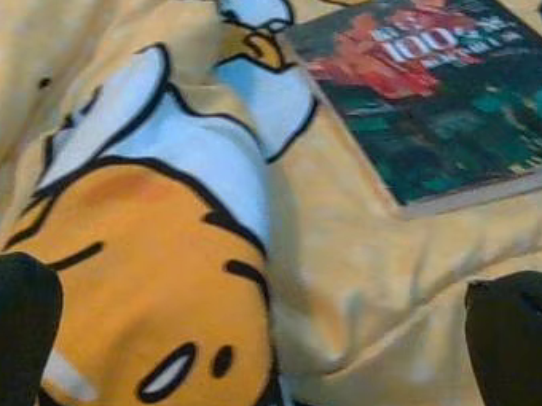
The camera depth at the spot at pixel (47, 228) is 0.290 m.
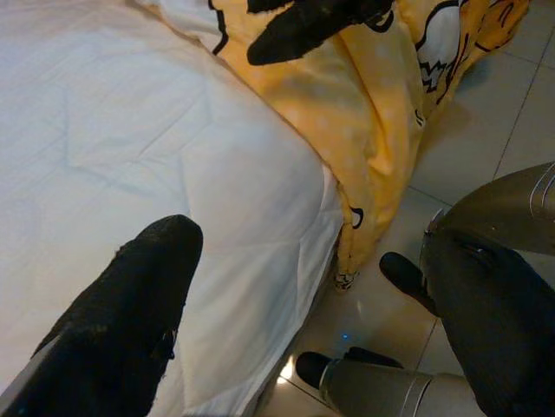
The camera depth at the spot at pixel (177, 237) is 0.087 m.
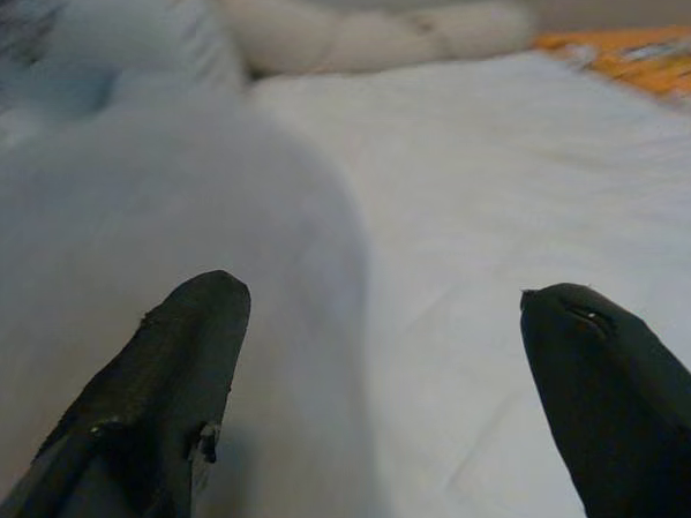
The camera depth at the spot at pixel (412, 320) is 0.394 m.
